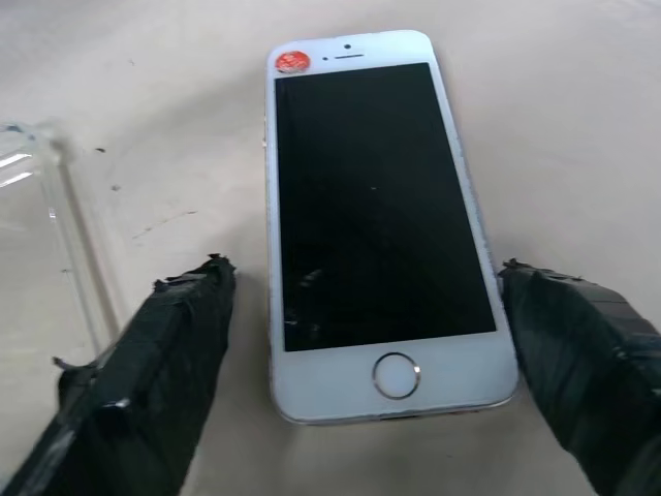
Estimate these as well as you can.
Q1. Straight-line distance, the white smartphone seen at column 376, row 218 to pixel column 381, row 177? Answer in a sentence.
A1. Going straight from the white smartphone seen at column 376, row 218 to pixel column 381, row 177 covers 0.013 metres.

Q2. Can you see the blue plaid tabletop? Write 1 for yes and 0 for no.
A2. 0

